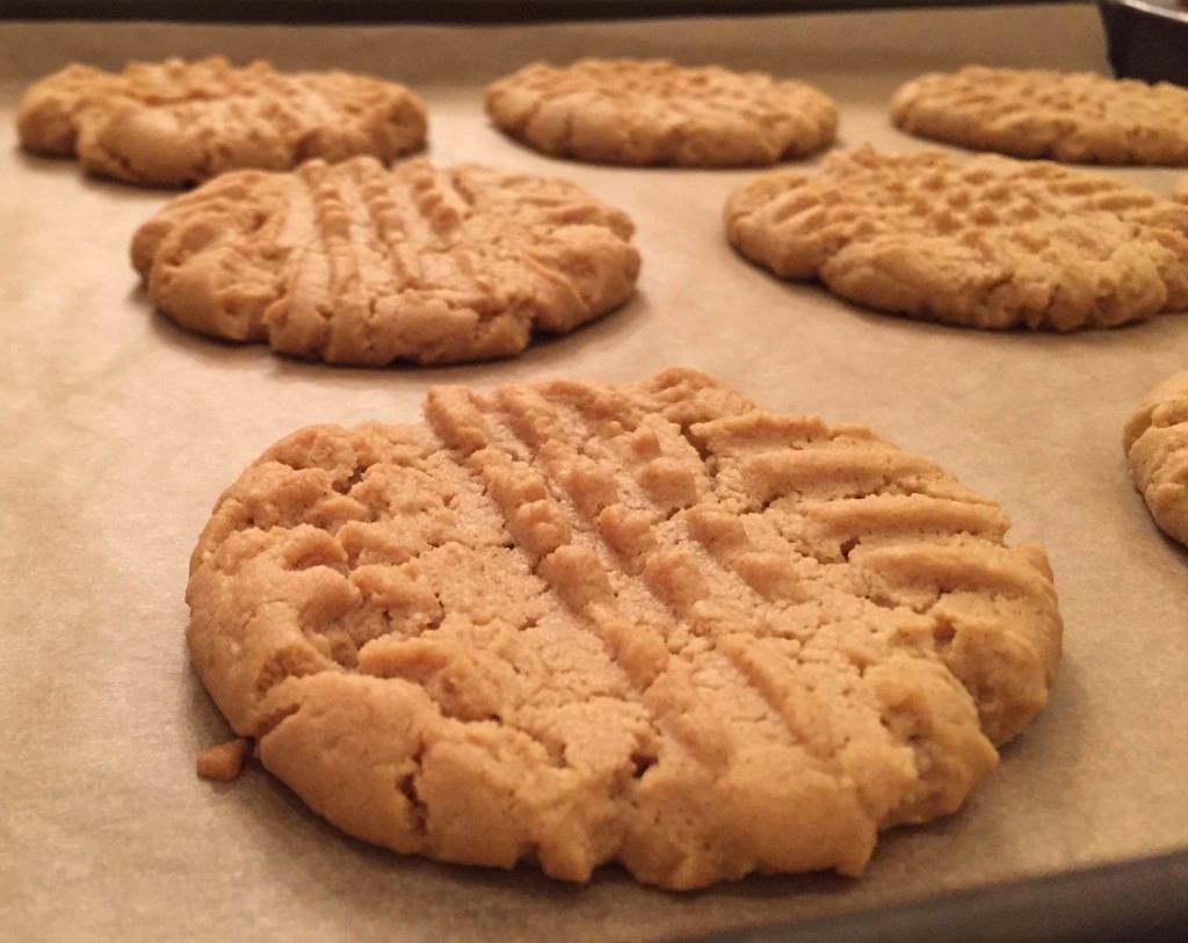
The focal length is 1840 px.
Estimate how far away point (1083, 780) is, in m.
0.153
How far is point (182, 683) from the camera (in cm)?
16.2
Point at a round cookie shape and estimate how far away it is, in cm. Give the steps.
Pixel: (621, 631)
Endpoints: (193, 607), (1054, 654)
Size in pixels = √((1054 - 193)² + (654 - 607)²) = 862 px
True size ≈ 7.3 cm
Depth = focal length × true size / size in pixels = 1840 × 7.3 / 862 = 15.6 cm
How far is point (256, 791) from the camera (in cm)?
15.0
